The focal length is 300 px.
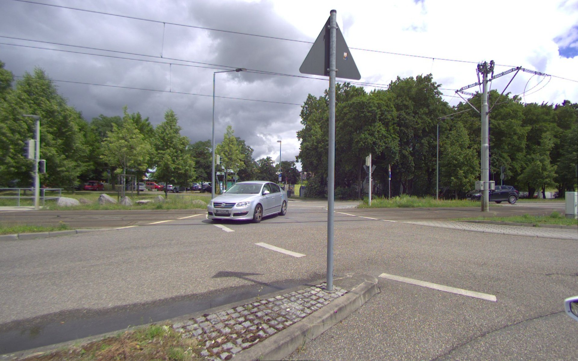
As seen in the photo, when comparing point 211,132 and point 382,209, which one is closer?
point 382,209

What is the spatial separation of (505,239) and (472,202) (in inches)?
591

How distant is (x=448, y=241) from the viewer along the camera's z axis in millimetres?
7390

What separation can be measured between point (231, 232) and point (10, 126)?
2188cm

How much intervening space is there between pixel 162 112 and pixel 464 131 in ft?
105

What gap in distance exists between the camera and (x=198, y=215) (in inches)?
463

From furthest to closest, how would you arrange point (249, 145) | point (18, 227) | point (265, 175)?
point (265, 175) → point (249, 145) → point (18, 227)

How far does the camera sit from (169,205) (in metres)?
15.2

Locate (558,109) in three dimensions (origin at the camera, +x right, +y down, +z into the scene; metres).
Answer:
(40.61, -10.60, 44.99)

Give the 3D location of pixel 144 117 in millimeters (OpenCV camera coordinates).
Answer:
(-17215, -7357, 34803)

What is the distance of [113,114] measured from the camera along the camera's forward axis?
4570 cm

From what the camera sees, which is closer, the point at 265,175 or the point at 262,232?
the point at 262,232

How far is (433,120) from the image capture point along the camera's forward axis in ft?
125

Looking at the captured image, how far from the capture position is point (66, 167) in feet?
71.9

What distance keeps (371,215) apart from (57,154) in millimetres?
23613

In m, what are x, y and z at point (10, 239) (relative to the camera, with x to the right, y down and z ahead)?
(-6.12, 1.20, 6.48)

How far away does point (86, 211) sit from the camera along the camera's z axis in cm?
1258

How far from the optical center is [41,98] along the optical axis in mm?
21472

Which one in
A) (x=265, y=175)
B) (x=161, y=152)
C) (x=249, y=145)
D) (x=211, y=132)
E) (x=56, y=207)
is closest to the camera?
(x=56, y=207)

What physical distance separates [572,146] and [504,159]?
829 centimetres

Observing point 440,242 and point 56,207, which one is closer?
point 440,242

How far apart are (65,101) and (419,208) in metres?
26.6

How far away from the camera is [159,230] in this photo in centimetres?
801
